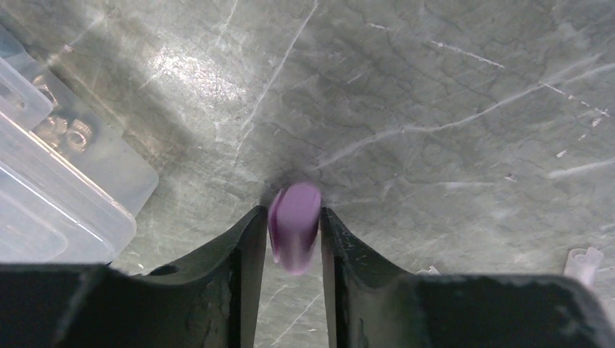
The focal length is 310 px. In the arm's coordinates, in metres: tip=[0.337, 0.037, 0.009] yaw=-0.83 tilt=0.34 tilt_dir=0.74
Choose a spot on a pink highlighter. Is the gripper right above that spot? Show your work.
Pink highlighter: pixel (295, 206)
Where the gripper would land: (293, 212)
Error right in the image ≈ 0.002 m
Error up in the image ≈ 0.014 m
Image right, in the arm's axes = (cos(yaw), sin(yaw)) = (cos(-0.83), sin(-0.83)) = (0.675, -0.738)
Image up, in the arm's axes = (-sin(yaw), cos(yaw)) = (0.738, 0.675)
Move = error right * image right + error up * image up = 0.002 * (0.675, -0.738) + 0.014 * (0.738, 0.675) = (0.012, 0.008) m
New position = tip + move = (0.337, 0.037) + (0.012, 0.008) = (0.349, 0.045) m
Distance to move = sqrt(0.012^2 + 0.008^2) = 0.014 m
Lined up (within 0.02 m)? 0.014 < 0.02, so yes
